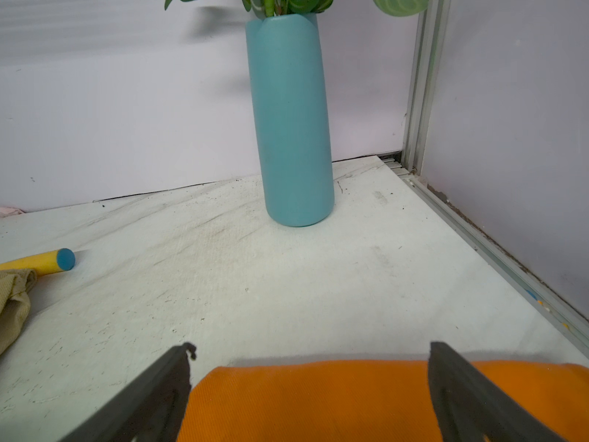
What distance is there between the blue vase seen at column 289, row 122 and the spot at pixel column 484, row 48? Use millimetres. Roughly is fine. Format: JSON
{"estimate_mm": 267}
Let me know whether the spot at pixel column 587, row 262 is farther from the camera than 100 mm. Format: JSON
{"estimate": true}
What's farther from the viewpoint: the orange pants seen at column 320, row 397 or the blue vase seen at column 289, row 122? Format: JSON
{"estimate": "blue vase"}
